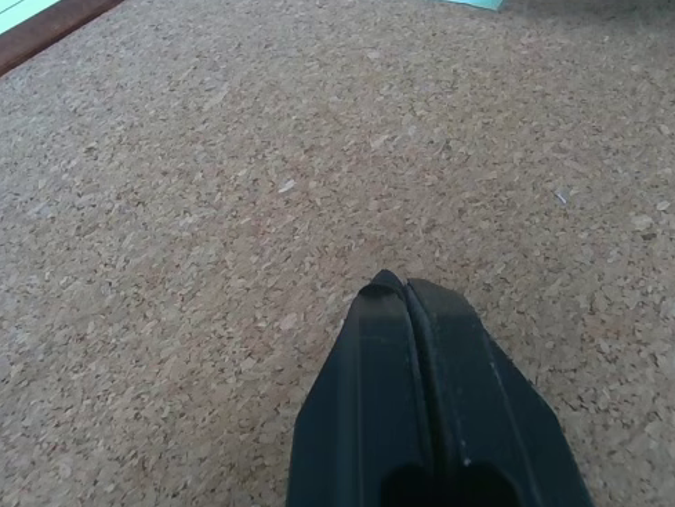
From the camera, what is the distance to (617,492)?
82 mm

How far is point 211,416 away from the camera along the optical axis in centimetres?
9.8

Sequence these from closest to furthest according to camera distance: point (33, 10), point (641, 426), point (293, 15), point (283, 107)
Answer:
point (641, 426) → point (283, 107) → point (293, 15) → point (33, 10)

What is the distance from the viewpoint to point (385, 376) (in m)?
0.070

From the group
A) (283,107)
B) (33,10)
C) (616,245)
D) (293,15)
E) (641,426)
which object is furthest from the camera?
(33,10)

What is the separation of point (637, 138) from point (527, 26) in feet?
0.168

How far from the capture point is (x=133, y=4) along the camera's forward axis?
188mm

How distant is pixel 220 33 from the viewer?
170 mm

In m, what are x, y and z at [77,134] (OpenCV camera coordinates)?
(-0.070, -0.032, 0.149)

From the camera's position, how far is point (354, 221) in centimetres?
12.0

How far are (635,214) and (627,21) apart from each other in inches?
2.86

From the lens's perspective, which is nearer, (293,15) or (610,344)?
(610,344)

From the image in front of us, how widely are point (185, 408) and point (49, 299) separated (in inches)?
1.68

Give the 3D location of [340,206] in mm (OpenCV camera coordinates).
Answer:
(1, -11, 123)

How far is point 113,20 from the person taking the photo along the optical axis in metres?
0.183

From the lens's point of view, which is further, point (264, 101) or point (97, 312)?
point (264, 101)

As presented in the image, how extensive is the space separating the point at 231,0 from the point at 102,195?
0.088 meters

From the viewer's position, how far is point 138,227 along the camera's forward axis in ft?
0.416

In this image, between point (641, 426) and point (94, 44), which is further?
point (94, 44)

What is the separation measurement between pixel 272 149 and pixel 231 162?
0.011 meters

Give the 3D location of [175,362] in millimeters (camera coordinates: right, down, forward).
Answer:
(-31, 21, 105)

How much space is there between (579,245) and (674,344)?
0.026m

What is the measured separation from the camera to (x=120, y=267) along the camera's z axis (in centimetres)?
12.0
